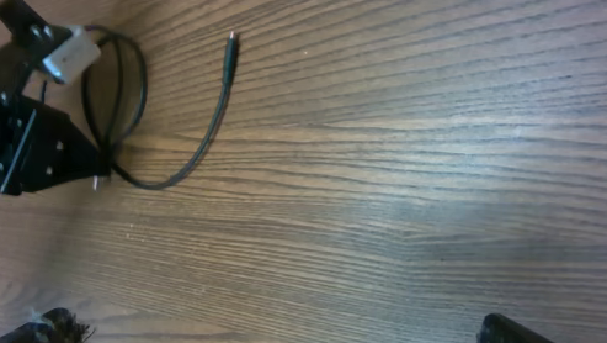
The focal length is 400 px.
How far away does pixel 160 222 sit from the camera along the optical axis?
0.351m

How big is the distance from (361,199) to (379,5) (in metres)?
0.131

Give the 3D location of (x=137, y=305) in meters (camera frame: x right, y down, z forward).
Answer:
(-0.156, 0.125, 0.362)

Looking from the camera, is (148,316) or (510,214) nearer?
(510,214)

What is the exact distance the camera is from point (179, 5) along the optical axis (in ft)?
1.143

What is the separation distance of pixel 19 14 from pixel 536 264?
390 mm

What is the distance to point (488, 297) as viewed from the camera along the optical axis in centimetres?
24.2

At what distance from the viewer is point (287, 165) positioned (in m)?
0.300

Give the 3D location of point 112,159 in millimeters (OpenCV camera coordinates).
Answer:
(-185, -11, 378)

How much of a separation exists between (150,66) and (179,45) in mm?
36

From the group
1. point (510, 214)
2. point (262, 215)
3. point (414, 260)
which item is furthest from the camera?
point (262, 215)

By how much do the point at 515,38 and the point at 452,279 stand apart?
0.486ft

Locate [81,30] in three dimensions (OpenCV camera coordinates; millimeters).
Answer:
(-167, -106, 294)

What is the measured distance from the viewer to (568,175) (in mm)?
228

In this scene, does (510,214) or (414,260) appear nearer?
(510,214)

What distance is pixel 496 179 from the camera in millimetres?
242

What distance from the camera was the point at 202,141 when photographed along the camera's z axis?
333 mm

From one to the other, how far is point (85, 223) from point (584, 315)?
0.414 meters

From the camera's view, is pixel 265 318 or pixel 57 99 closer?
pixel 265 318

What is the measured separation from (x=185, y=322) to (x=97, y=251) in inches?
4.91

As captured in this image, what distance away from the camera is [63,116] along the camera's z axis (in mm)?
297

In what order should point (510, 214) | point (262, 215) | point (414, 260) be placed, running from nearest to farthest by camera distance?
1. point (510, 214)
2. point (414, 260)
3. point (262, 215)

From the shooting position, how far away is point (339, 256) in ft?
0.923
